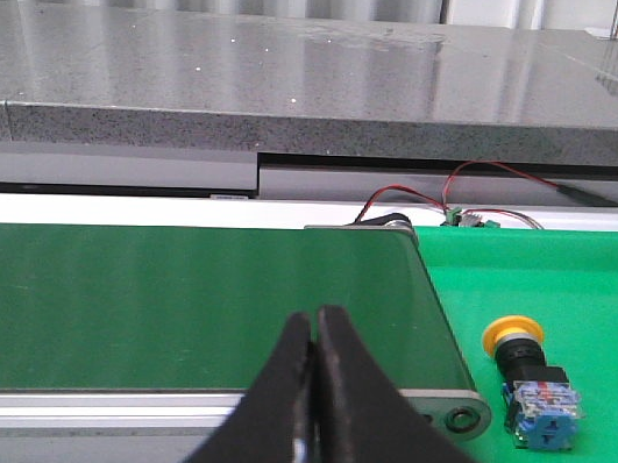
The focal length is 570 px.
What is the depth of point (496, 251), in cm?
47.1
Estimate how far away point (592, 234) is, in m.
0.478
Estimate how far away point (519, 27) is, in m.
1.128
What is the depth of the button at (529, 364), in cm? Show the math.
Real size ≈ 8.0 cm
Opposite edges: (516, 316), (553, 450)
Apparent size = √((553 − 516)² + (450 − 316)²) = 139 px
Distance from the camera = focal length × real size ÷ apparent size = 570 × 8.0 ÷ 139 = 32.8 cm
